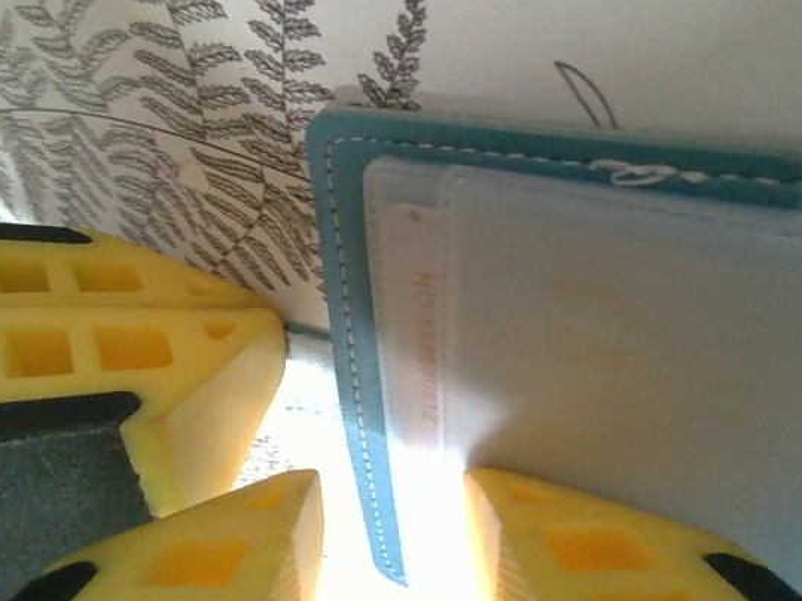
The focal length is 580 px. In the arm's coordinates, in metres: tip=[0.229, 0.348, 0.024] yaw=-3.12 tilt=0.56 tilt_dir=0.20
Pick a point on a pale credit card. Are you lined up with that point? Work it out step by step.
Pale credit card: at (415, 341)
Spot straight below the gripper: (419, 464)
Error right in the picture ≈ 0.000 m
Error up in the picture ≈ 0.027 m
Picture right, in the arm's axes = (cos(yaw), sin(yaw)) = (cos(-3.12), sin(-3.12)) = (-1.000, -0.022)
Picture up, in the arm's axes = (-sin(yaw), cos(yaw)) = (0.022, -1.000)
Move = error right · picture right + error up · picture up = 0.000 · (-1.000, -0.022) + 0.027 · (0.022, -1.000) = (0.001, -0.027) m
New position = tip + move = (0.229, 0.348) + (0.001, -0.027) = (0.230, 0.321) m
Distance to move = √(0.001² + (-0.027)²) = 0.027 m
Lined up (within 0.02 m)? 0.027 ≥ 0.02, so no
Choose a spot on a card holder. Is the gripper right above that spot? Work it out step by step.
Card holder: at (350, 362)
Spot straight below the gripper: (419, 464)
Error right in the picture ≈ -0.014 m
Error up in the picture ≈ 0.016 m
Picture right, in the arm's axes = (cos(yaw), sin(yaw)) = (cos(-3.12), sin(-3.12)) = (-1.000, -0.022)
Picture up, in the arm's axes = (-sin(yaw), cos(yaw)) = (0.022, -1.000)
Move = error right · picture right + error up · picture up = -0.014 · (-1.000, -0.022) + 0.016 · (0.022, -1.000) = (0.014, -0.016) m
New position = tip + move = (0.229, 0.348) + (0.014, -0.016) = (0.243, 0.332) m
Distance to move = √(0.014² + (-0.016)²) = 0.021 m
Lined up (within 0.02 m)? 0.021 ≥ 0.02, so no
